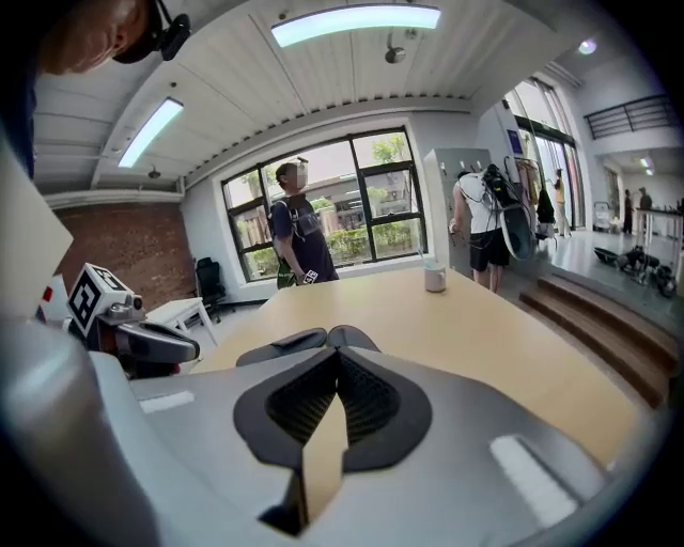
[request] What's the depth to pixel (423,303)? Answer in feet.
[reply] 1.6 ft
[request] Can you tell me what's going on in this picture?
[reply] A fisheye view from a gripper shows a light wooden table in a bright room with large windows, where several people are standing around.
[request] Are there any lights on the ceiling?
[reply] Yes, there are lights on the ceiling.
[request] Say which is more distant from the camera: the counter at (481,319) or pixel (267,199).
[reply] pixel (267,199)
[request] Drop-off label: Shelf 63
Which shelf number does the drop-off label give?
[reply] The label gives shelf 63.
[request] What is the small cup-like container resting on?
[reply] It is resting on the light wooden table.
